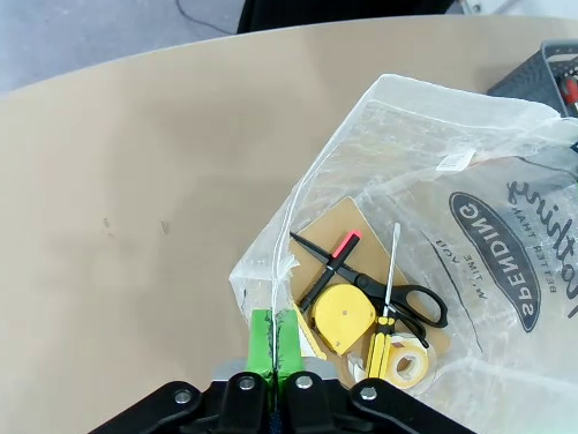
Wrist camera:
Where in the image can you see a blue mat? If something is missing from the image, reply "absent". absent
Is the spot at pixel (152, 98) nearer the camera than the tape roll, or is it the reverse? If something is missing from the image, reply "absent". the tape roll
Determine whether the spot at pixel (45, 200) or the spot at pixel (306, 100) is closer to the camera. the spot at pixel (45, 200)
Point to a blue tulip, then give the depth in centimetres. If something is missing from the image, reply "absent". absent
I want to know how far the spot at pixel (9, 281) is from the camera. 35.8 cm
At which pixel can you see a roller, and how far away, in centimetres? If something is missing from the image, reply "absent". absent
